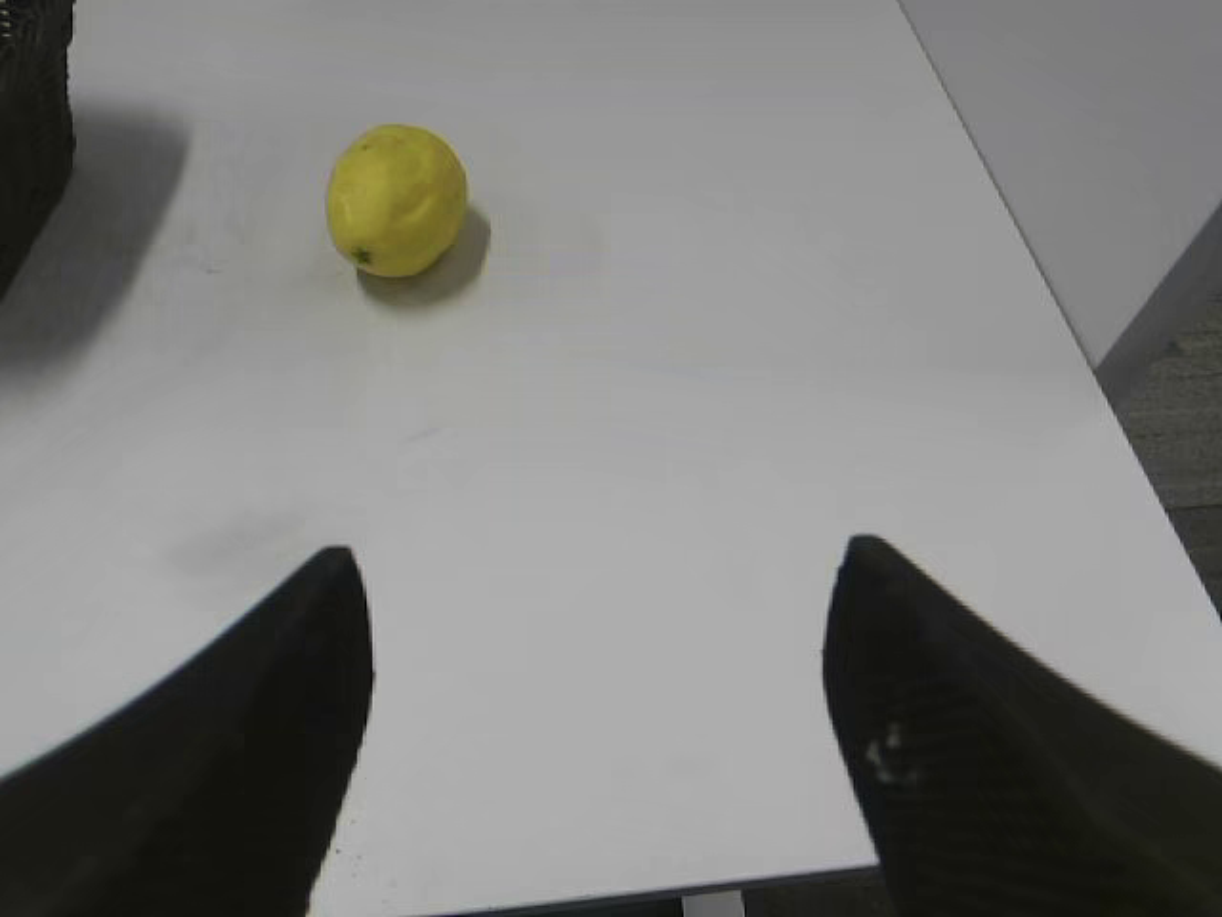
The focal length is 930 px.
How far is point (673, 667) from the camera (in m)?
0.321
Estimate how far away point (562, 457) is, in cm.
37.3
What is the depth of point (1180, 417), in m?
1.210
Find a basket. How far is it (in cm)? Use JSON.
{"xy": [29, 115], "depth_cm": 39.7}
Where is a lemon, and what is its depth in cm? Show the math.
Location: (396, 197)
Endpoints: (398, 125), (398, 277)
Size in pixels = 277 - 125 = 152 px
True size ~ 6.7 cm
Distance from the camera = focal length * true size / size in pixels = 930 * 6.7 / 152 = 41.0 cm
